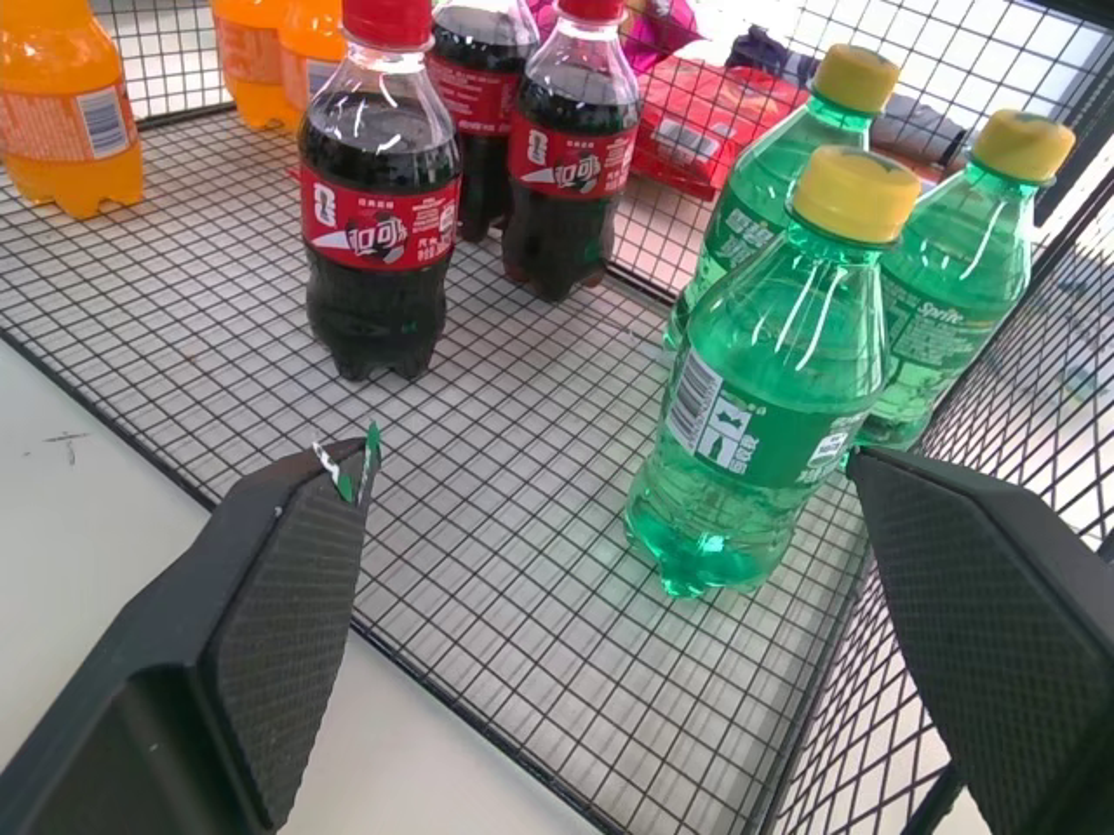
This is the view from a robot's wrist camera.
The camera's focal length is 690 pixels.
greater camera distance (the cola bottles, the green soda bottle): the cola bottles
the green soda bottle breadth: 5.8 centimetres
